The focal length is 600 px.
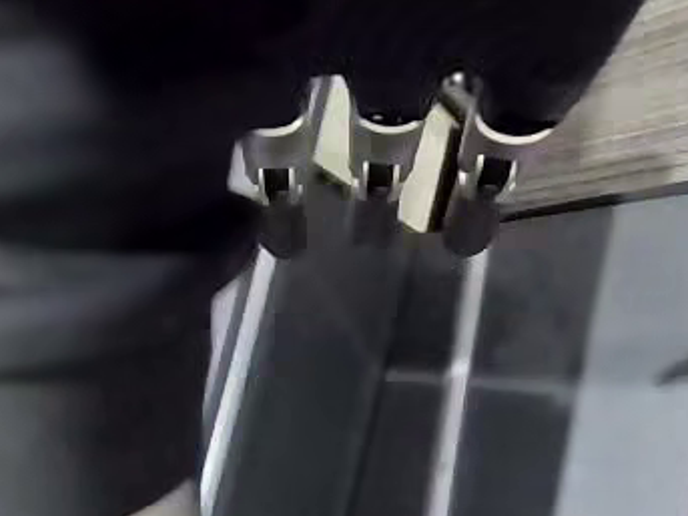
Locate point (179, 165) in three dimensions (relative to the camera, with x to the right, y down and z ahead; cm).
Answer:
(-1.7, -0.9, 6.2)

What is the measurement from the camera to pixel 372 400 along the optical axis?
0.650 m

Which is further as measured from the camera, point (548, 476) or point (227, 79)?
point (548, 476)

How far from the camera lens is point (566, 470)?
0.500 metres

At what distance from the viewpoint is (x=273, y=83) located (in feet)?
0.218

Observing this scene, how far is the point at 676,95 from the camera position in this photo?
71.2 cm

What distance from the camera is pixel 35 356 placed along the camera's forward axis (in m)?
0.063

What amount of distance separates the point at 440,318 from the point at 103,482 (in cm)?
58.4

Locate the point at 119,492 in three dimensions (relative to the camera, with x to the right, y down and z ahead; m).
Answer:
(-0.031, 0.033, 0.078)

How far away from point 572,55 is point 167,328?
0.059 meters

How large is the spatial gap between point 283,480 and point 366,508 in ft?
0.319

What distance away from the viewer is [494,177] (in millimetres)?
135

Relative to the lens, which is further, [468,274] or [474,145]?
[468,274]

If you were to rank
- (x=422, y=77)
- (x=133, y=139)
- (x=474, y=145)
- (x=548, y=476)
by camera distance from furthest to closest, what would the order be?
1. (x=548, y=476)
2. (x=474, y=145)
3. (x=422, y=77)
4. (x=133, y=139)

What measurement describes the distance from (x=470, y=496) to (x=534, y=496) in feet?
0.191

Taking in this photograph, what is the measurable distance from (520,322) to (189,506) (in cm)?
52.5

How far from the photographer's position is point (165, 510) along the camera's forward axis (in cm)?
8.5

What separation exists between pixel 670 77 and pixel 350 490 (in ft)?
1.815

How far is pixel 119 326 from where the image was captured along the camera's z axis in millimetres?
66

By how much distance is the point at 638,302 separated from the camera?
20.69 inches

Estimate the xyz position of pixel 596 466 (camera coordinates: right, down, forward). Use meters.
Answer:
(0.201, 0.167, 0.487)

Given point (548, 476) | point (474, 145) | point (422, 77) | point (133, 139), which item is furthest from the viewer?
point (548, 476)

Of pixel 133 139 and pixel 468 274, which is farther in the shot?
pixel 468 274
